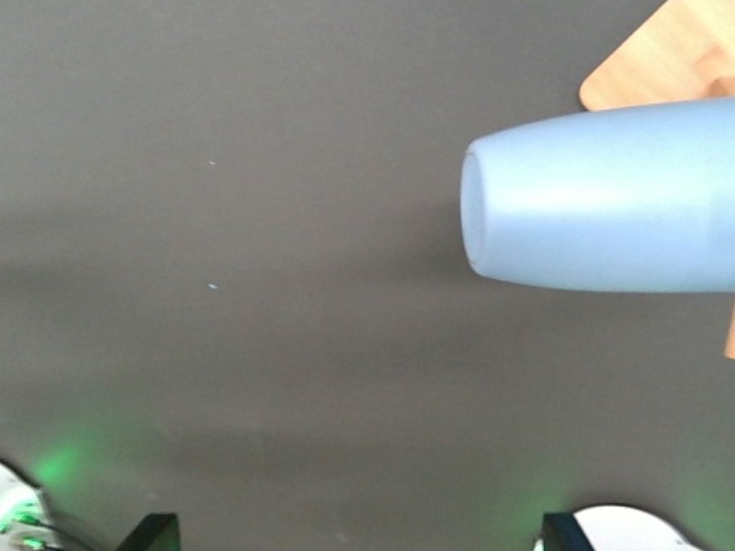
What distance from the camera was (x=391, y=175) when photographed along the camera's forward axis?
602 millimetres

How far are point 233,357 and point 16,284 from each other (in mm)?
348

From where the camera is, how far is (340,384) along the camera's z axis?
726mm

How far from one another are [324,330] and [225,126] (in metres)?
0.242

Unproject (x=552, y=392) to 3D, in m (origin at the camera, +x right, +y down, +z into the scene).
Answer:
(0.191, 0.121, 0.624)

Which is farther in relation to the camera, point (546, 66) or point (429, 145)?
point (429, 145)

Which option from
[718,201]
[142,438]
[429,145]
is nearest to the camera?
[718,201]

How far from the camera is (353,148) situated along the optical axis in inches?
23.89

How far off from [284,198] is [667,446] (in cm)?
46.7

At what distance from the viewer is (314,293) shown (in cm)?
68.9

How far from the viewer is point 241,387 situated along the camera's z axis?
2.583 feet

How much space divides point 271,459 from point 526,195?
2.249ft

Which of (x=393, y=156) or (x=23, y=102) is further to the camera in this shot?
(x=23, y=102)

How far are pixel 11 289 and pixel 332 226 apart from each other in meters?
0.523

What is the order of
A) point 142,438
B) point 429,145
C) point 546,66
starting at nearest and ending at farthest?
point 546,66, point 429,145, point 142,438

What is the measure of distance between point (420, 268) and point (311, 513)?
1.356 ft

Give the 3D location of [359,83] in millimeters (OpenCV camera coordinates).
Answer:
(-7, -176, 580)

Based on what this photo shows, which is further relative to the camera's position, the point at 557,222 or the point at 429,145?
the point at 429,145

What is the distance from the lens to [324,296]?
685mm

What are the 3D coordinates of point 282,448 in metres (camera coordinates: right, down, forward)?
(-0.111, 0.228, 0.803)

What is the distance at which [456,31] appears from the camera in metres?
0.531

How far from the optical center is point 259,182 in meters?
0.662

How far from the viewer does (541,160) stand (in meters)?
0.222
